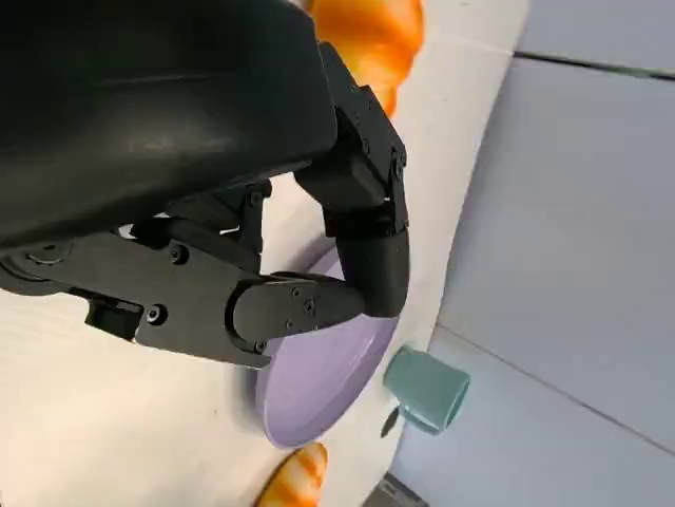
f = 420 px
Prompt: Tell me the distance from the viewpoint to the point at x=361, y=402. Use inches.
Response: It's 19.9 inches away.

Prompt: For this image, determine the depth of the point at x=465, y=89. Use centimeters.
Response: Maybe 40.5 centimeters.

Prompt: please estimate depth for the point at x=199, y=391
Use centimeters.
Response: I'd say 25.0 centimeters.

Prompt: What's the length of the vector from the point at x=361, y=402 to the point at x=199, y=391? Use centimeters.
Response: Around 29.4 centimeters.

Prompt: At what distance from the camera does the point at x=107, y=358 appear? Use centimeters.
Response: 18.9 centimeters from the camera.

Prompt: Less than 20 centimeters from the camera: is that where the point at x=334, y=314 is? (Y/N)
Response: Y

